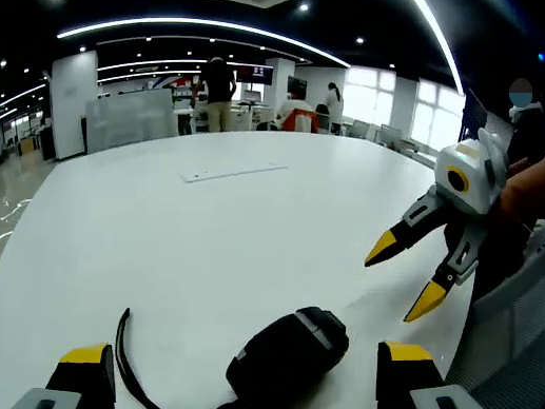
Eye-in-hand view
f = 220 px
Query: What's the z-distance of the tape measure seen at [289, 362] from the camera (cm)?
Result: Close to 10.3 centimeters.
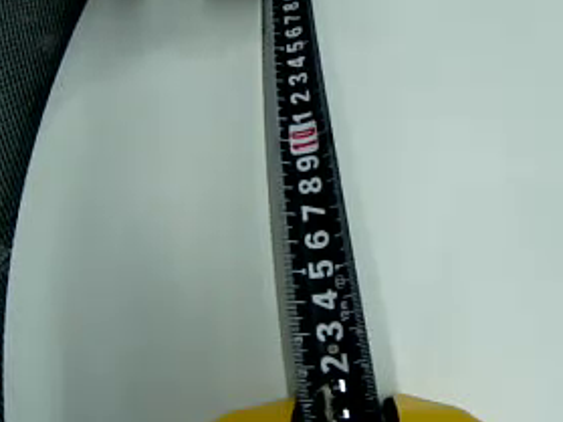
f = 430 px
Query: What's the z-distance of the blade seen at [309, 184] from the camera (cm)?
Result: Close to 14.9 centimeters.
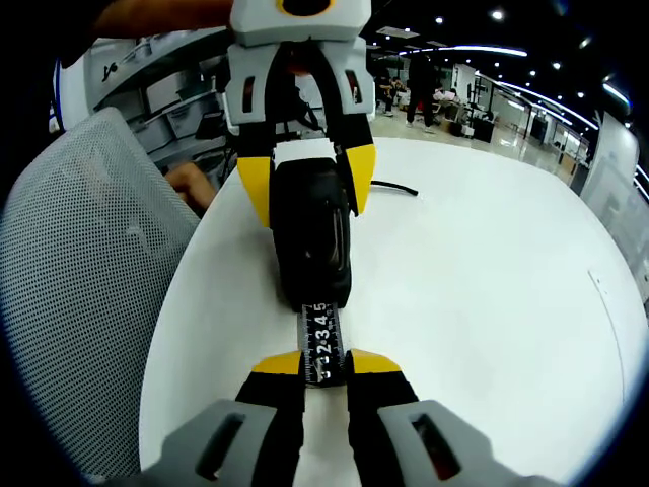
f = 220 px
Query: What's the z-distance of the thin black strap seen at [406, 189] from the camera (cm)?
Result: Close to 25.8 centimeters.
